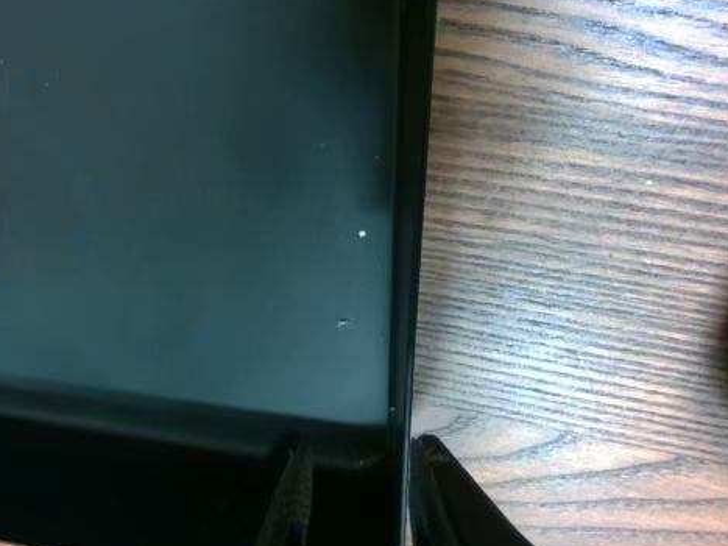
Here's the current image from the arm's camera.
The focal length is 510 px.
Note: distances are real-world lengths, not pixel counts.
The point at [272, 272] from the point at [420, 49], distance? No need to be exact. 0.07m.
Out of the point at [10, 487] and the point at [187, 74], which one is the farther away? The point at [10, 487].
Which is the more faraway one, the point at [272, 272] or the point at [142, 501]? The point at [142, 501].
